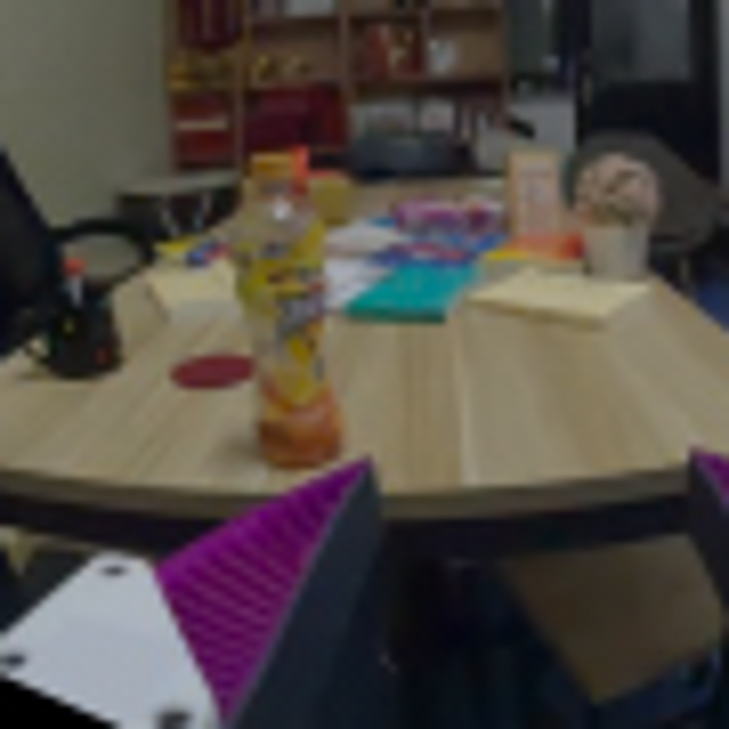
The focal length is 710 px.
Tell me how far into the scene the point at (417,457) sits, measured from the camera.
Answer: 52.8 cm
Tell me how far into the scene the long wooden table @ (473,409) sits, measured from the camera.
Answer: 60.0 cm
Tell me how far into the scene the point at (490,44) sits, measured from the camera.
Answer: 350.2 cm
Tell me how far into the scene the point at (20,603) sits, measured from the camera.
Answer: 67.7 cm
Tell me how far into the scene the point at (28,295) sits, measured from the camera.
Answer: 179.9 cm
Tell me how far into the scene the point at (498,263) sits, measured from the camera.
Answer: 100.8 cm
